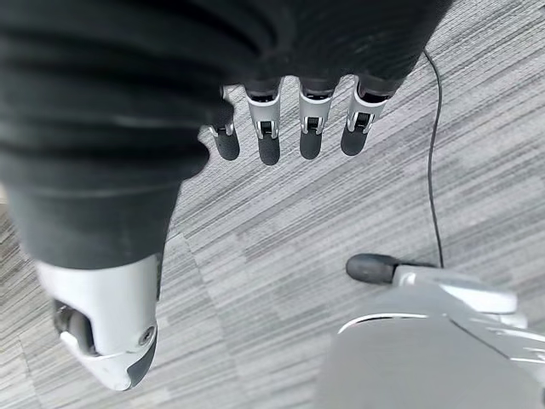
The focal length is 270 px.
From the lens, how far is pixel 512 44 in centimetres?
46.4

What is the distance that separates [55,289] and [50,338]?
4.356ft

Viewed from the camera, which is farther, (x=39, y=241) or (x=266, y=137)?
(x=266, y=137)

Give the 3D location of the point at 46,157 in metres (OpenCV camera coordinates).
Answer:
(-0.037, -0.011, 0.047)

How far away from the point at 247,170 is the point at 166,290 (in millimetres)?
433

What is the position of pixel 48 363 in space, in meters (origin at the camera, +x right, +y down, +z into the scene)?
(-0.838, 0.576, 1.060)

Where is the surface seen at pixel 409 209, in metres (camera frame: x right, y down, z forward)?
(0.296, -0.017, 0.533)

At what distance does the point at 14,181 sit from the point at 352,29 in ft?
0.26

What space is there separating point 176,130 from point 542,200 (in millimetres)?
634

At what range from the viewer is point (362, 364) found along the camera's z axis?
0.615ft

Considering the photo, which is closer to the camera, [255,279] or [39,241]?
[39,241]

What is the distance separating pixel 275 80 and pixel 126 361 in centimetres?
12.3

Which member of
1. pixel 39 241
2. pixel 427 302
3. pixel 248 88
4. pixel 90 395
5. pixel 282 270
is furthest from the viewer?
pixel 90 395

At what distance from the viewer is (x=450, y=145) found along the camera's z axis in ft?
1.65

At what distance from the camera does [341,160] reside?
0.58m

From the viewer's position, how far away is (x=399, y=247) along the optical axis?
1.774ft

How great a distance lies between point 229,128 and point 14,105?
101 millimetres

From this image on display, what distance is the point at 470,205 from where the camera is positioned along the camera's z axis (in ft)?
1.61

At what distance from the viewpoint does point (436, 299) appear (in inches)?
11.05

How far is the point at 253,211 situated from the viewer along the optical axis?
0.68 m

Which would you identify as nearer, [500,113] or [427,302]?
[427,302]

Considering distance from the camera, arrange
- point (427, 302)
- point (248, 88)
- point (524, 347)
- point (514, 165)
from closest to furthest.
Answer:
point (248, 88) < point (524, 347) < point (427, 302) < point (514, 165)

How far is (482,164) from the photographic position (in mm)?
484
